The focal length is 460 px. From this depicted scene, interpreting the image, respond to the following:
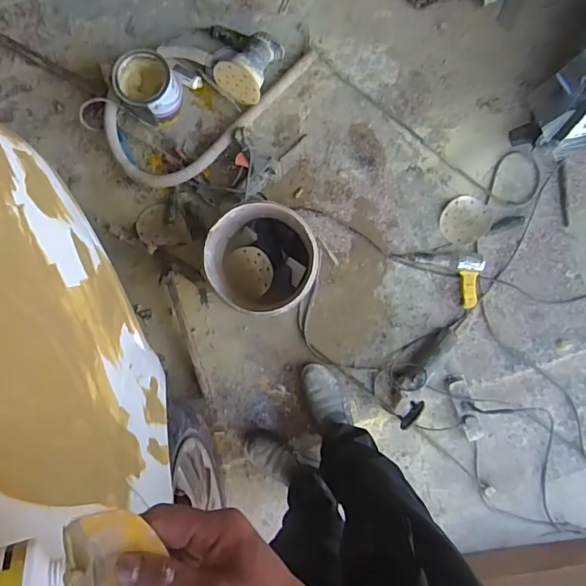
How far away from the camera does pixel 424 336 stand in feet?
4.244

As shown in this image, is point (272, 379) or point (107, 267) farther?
point (272, 379)

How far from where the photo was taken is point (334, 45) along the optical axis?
1303mm

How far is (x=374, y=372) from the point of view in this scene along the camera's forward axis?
1297mm

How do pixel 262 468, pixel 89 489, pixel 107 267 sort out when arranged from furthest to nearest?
pixel 262 468 > pixel 107 267 > pixel 89 489

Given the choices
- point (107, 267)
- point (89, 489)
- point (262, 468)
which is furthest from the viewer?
point (262, 468)

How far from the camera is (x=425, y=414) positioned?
1.325 metres

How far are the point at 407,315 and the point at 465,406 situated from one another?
0.284 m

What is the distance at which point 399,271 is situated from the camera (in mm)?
1296

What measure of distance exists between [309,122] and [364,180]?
230 millimetres

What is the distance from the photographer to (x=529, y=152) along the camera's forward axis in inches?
50.22

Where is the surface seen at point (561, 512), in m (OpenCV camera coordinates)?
(0.739, 0.603, 1.319)

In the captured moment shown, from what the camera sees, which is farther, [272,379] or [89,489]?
[272,379]

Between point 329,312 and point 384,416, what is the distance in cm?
32.4

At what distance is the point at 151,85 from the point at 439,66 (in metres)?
0.830

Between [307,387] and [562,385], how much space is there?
0.702 m

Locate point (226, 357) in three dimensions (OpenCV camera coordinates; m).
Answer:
(-0.187, 0.177, 1.292)

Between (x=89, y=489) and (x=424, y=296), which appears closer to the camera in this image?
(x=89, y=489)

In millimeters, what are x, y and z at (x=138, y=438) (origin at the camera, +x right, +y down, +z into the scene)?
(-242, 227, 733)

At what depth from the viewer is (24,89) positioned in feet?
4.283

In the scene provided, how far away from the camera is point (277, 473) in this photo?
4.130 ft

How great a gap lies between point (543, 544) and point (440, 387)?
50.5 cm

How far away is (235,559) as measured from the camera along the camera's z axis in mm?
310
